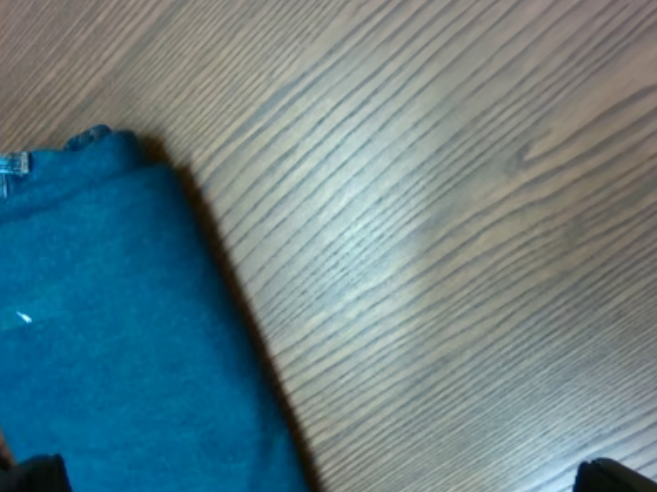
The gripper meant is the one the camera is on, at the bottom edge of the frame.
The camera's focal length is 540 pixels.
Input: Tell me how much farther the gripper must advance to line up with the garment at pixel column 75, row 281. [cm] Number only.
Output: 21.1
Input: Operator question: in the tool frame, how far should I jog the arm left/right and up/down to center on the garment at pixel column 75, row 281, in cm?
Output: 14.2 left, 5.4 down
